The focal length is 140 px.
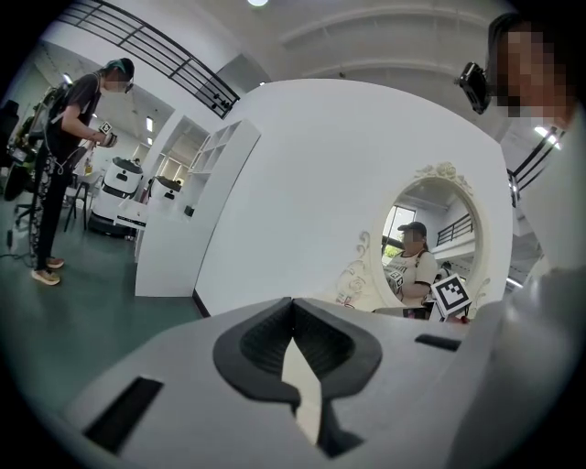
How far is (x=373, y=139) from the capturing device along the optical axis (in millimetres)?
671

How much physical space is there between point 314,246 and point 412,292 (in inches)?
19.69

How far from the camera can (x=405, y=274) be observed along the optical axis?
0.471 m

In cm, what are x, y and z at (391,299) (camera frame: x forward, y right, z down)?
(44.7, 39.0, 26.7)

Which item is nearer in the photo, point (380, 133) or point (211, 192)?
point (380, 133)

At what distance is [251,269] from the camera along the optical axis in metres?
0.895

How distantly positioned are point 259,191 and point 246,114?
1884 mm

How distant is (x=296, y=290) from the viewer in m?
0.703

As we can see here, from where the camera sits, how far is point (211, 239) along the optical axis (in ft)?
4.083

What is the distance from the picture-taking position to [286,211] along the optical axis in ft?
2.847

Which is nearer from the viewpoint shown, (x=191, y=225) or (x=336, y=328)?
(x=336, y=328)

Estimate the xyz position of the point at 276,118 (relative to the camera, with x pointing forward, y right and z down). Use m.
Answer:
(1.281, -0.189, -1.269)

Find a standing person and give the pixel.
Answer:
(65,155)

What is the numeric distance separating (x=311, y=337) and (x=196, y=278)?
1589mm

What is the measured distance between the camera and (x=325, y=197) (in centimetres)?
75.1

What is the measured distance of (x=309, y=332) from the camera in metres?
0.084

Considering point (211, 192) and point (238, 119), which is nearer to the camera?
point (211, 192)

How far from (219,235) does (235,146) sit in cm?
88.2
